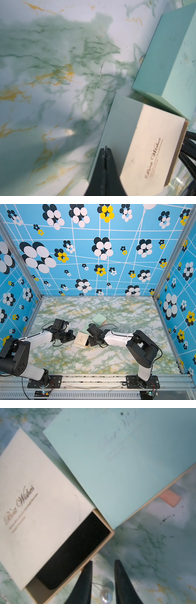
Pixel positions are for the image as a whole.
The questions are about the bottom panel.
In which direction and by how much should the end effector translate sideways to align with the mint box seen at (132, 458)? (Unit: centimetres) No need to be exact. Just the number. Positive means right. 2
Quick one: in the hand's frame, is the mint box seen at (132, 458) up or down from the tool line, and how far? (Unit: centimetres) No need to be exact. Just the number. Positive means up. 8
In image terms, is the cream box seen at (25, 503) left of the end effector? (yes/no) Yes.
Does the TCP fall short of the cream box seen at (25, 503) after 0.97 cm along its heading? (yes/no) Yes.
